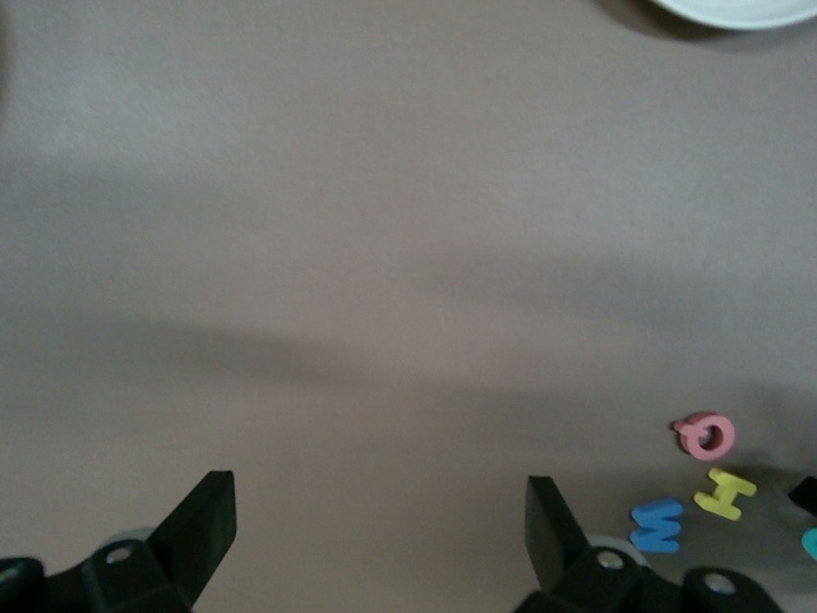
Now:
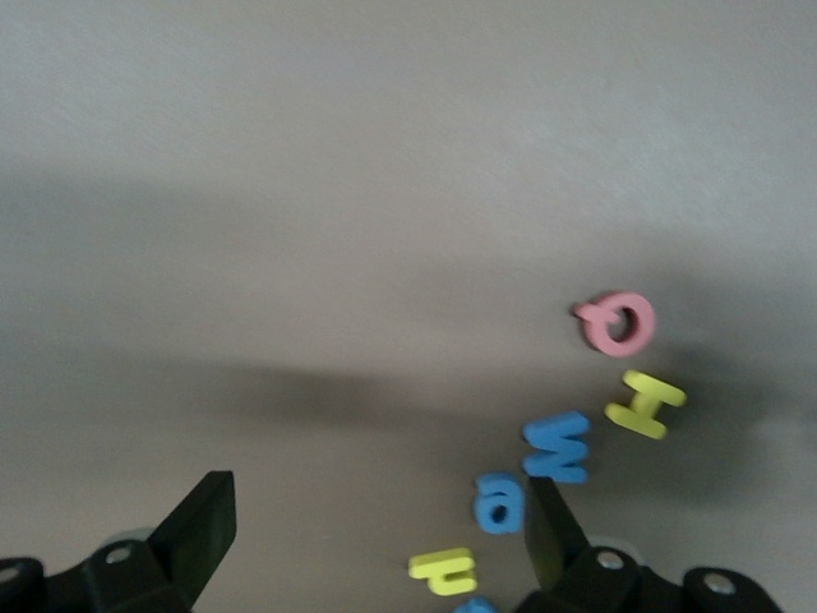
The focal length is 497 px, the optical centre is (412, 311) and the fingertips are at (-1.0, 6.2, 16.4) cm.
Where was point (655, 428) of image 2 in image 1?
[733, 512]
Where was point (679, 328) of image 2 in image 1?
[754, 442]
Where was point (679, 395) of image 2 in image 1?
[752, 487]
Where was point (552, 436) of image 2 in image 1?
[654, 517]
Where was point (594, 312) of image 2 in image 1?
[689, 429]
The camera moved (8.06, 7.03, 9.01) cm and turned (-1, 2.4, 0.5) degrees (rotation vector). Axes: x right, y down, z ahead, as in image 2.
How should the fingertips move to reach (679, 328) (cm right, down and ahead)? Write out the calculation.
Match in image 1: (754, 442)
Lens distortion: small
Without the rotation = (754, 442) rotated by (1, -2.4, -0.5) degrees = (724, 427)
Shift in y = 427 − 328 = 99 px
Pixels from centre = 427 − 311 = 116 px
Depth = (focal length × move down − pixels from centre × move ahead) / shift = (497 × 7.03 − 116 × 9.01) / 99 = (3493.91 − 1045.16) / 99 = 2448.75 / 99 = 24.7 cm
Right of the camera ≈ 13.5 cm
Down from the camera ≈ 0.8 cm
From the fingertips = (right, down, depth) − fingertips = (13.5, 0.8, 24.7) − (-1.0, 6.2, 16.4) = (14.5, -5.4, 8.3) cm
Between the fingers? no
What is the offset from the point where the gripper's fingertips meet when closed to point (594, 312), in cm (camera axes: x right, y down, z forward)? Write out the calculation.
Match in image 1: (689, 429)
Lens distortion: small
Without the rotation = (689, 429) rotated by (1, -2.4, -0.5) degrees = (662, 415)
Shift in y = 415 − 312 = 103 px
Pixels from centre = 415 − 311 = 104 px
Depth = (focal length × move down − pixels from centre × move ahead) / shift = (497 × 7.03 − 104 × 9.01) / 103 = (3493.91 − 937.04) / 103 = 2556.87 / 103 = 24.8 cm
Right of the camera = (x − centre x) × depth / focal length = (594 − 412) × 24.8 / 497 = 9.1 cm
Down from the camera = (y − centre y) × depth / focal length = (312 − 311) × 24.8 / 497 = 0.0 cm
From the fingertips = (right, down, depth) − fingertips = (9.1, 0.0, 24.8) − (-1.0, 6.2, 16.4) = (10.1, -6.2, 8.4) cm
Between the fingers? no
